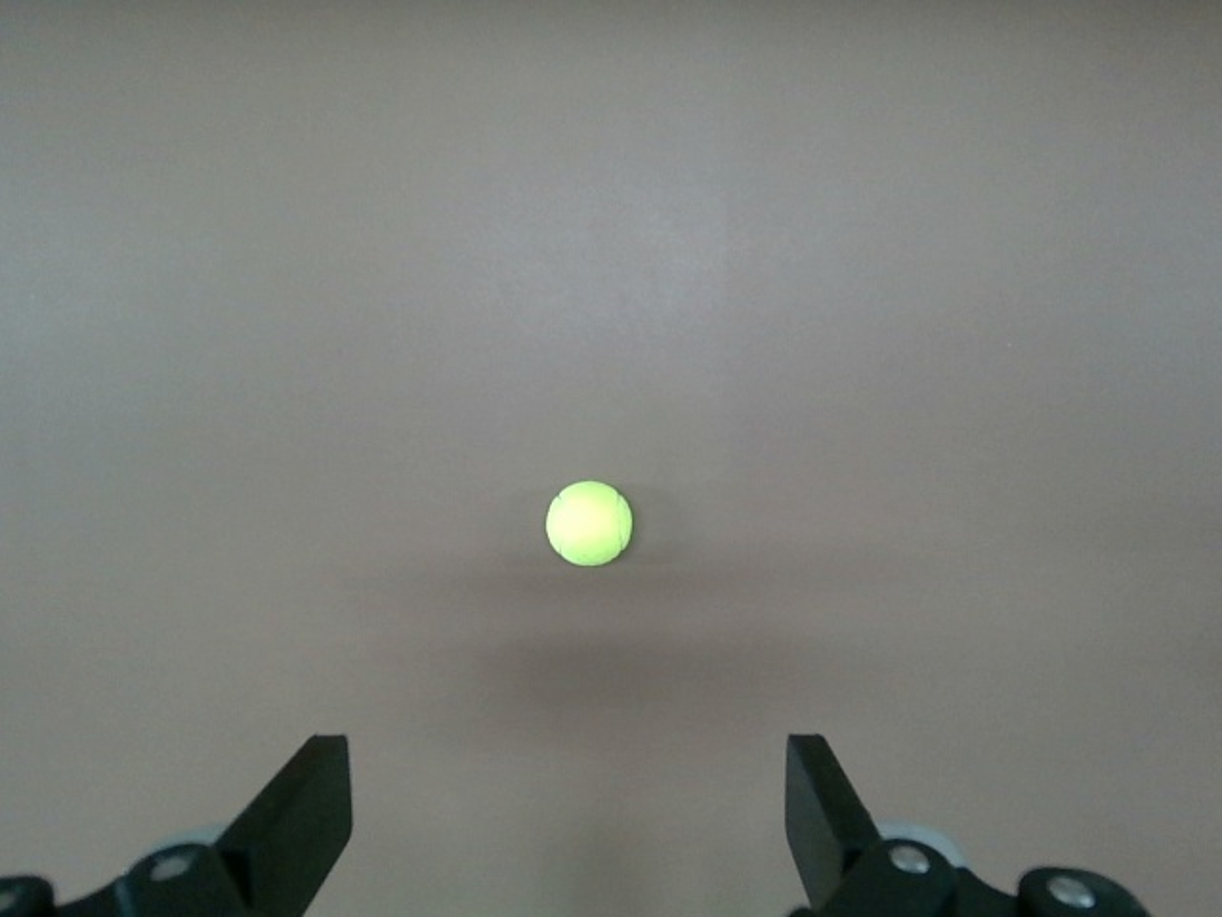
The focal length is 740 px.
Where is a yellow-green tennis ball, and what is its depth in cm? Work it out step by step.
Pixel: (587, 516)
Opposite edges: (547, 523), (631, 523)
Apparent size = 631 - 547 = 84 px
Actual size ~ 6.4 cm
Distance from the camera = focal length * actual size / apparent size = 740 * 6.4 / 84 = 56.4 cm
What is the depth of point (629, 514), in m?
0.576
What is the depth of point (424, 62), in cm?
57.6
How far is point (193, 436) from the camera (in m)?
0.617
